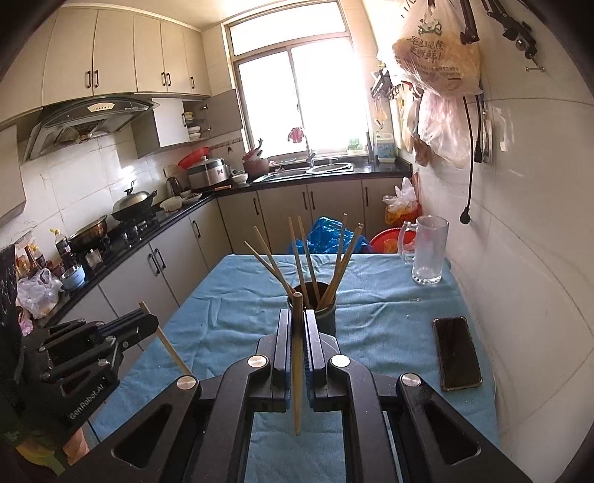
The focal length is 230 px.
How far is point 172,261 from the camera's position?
1260mm

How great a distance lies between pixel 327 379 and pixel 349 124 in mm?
2099

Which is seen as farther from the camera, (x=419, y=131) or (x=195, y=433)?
(x=419, y=131)

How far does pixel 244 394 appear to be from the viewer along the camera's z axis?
63 millimetres

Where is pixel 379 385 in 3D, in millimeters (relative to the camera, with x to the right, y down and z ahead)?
(31, 45, 67)

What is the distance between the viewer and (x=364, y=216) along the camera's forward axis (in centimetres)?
149.1

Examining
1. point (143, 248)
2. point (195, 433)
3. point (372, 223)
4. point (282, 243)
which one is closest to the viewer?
point (195, 433)

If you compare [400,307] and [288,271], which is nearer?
[400,307]

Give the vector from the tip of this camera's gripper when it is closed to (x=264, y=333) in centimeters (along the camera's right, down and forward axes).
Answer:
(-6.0, 12.2, 32.4)

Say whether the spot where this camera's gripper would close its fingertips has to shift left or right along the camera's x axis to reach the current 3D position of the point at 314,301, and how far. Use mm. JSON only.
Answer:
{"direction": "right", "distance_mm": 38}

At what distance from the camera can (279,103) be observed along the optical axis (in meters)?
1.776

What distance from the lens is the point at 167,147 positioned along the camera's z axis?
1.485 meters

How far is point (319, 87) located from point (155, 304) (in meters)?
2.100

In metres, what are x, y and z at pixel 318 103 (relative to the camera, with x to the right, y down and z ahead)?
(0.226, -1.362, 1.697)

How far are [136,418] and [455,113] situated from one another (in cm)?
80.1

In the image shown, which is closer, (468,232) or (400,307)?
(400,307)

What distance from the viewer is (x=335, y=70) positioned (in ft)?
4.889

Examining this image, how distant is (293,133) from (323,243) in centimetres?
109.8

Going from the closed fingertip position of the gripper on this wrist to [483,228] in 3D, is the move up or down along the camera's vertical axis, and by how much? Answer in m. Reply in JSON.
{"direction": "up", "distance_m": 0.116}

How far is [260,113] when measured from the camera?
1861 mm

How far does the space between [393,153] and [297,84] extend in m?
1.056

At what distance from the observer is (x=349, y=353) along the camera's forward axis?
1.234 feet

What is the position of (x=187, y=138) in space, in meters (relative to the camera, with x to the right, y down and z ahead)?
(-0.904, -1.016, 1.620)

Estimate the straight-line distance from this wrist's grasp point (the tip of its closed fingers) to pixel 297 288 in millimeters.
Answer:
280

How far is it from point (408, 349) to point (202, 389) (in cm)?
39.3

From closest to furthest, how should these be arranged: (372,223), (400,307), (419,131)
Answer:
(400,307) → (419,131) → (372,223)

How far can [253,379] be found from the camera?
7.2 centimetres
